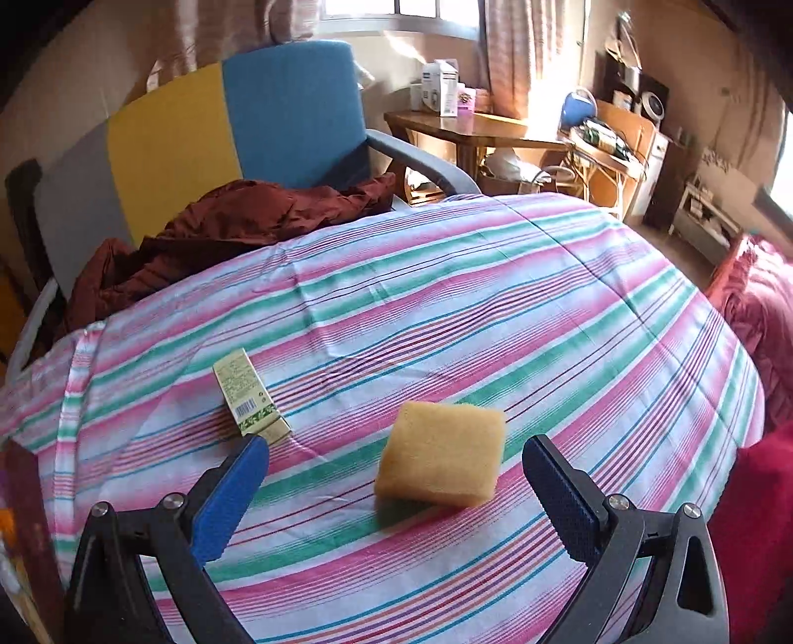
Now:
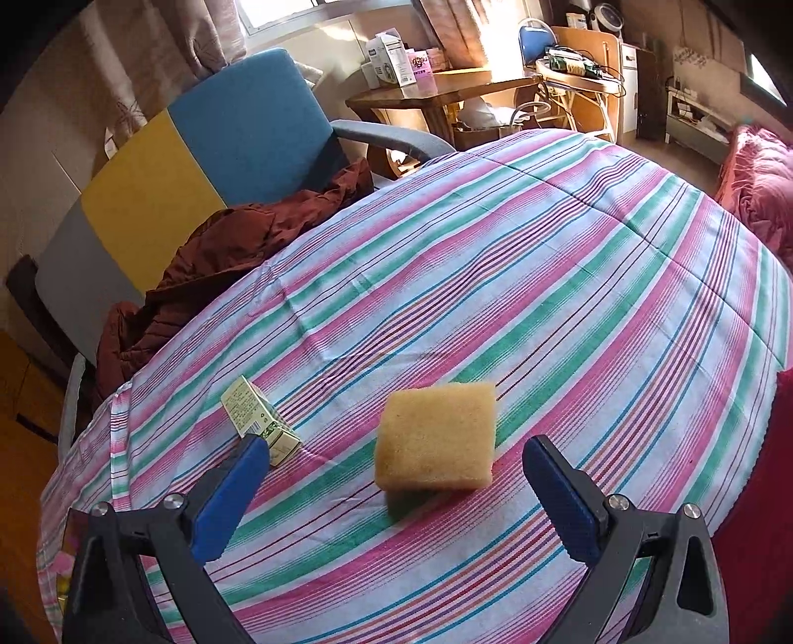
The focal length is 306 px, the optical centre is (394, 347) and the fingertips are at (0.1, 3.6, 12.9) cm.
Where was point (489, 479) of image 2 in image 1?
[490, 496]
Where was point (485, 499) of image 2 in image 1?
[473, 517]
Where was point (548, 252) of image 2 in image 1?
[555, 309]
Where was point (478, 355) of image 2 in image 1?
[482, 386]
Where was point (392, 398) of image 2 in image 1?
[406, 406]
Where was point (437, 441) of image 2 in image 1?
[447, 453]
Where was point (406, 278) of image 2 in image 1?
[423, 298]
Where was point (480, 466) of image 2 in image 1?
[484, 484]
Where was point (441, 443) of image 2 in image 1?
[450, 456]
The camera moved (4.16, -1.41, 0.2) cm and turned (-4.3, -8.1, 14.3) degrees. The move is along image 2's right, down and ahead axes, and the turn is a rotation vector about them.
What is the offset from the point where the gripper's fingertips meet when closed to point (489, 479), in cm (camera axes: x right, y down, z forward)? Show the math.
Same point in image 1: (490, 496)
Lens distortion: too large to triangulate
Estimated depth ≈ 13.8 cm
Right of the camera ≈ 4.7 cm
Down from the camera ≈ 6.7 cm
From the fingertips = (right, down, depth) - fingertips = (4.7, 6.7, 13.8) - (0.1, 3.6, 12.9) = (4.6, 3.1, 0.9) cm
Would closing now pinch that exact spot? no
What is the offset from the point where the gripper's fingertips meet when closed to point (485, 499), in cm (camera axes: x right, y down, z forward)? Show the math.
Same point in image 1: (473, 517)
Lens distortion: too large to triangulate
Estimated depth ≈ 16.0 cm
Right of the camera ≈ 5.4 cm
Down from the camera ≈ 9.0 cm
From the fingertips = (right, down, depth) - fingertips = (5.4, 9.0, 16.0) - (0.1, 3.6, 12.9) = (5.3, 5.4, 3.1) cm
Would closing now pinch that exact spot? no
